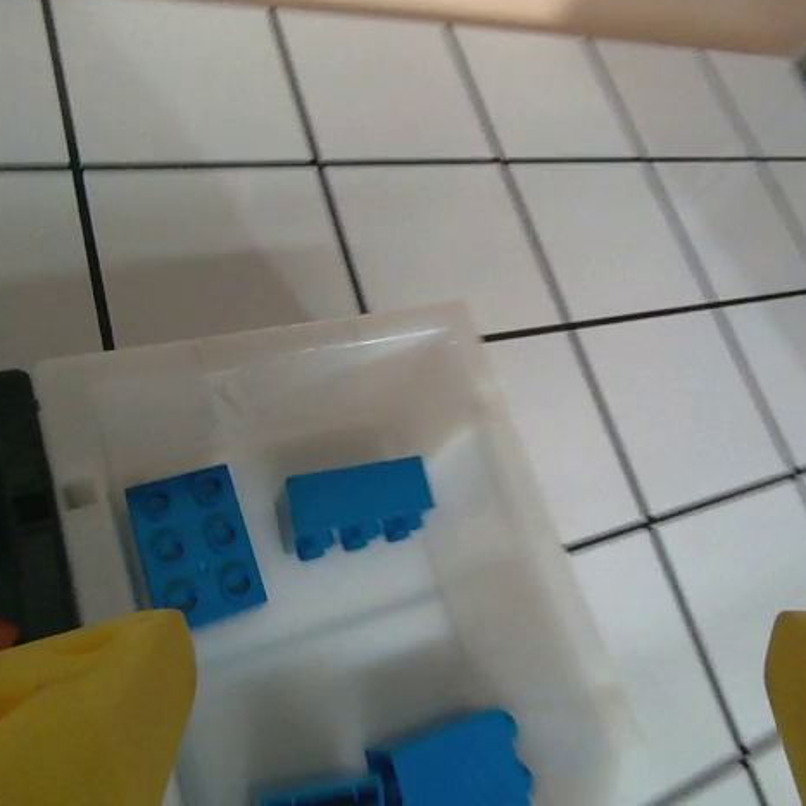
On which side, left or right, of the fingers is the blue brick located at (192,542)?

Left.

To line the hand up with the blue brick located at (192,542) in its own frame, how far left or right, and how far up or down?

Left: 87 mm, then down: 62 mm.

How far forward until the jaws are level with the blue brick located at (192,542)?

About 99 mm.

